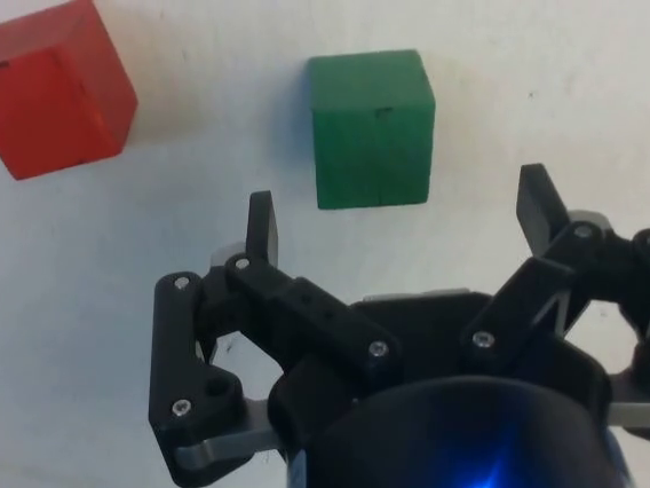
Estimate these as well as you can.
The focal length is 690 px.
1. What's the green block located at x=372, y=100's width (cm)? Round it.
5 cm.
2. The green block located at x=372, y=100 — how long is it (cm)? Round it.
7 cm.
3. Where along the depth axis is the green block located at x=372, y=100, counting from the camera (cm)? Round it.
28 cm.
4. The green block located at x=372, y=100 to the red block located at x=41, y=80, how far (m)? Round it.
0.13 m.
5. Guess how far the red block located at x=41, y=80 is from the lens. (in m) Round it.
0.26 m.
